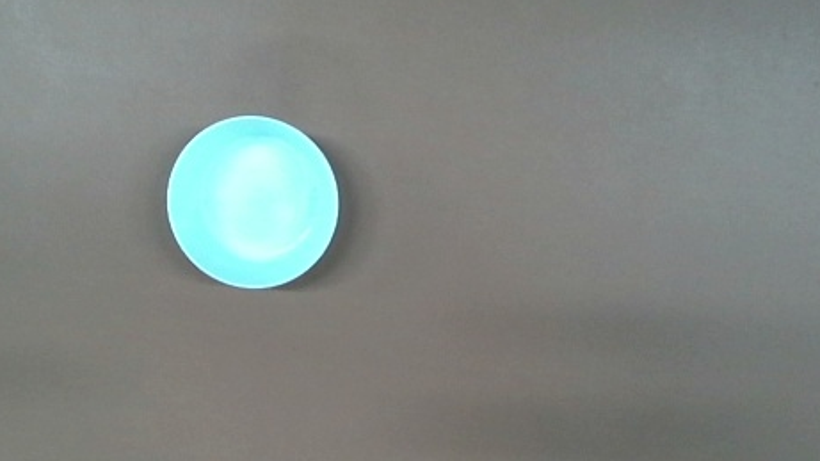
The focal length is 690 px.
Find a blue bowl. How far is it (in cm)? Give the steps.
Pixel: (253, 202)
Edges: (253, 116), (253, 289)
Apparent size = 289 - 116 = 173 px
Real size ≈ 12.2 cm
Distance from the camera = focal length · real size / apparent size = 690 · 12.2 / 173 = 48.7 cm
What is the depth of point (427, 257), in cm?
52.5
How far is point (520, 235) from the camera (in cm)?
51.9
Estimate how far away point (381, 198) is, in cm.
51.8
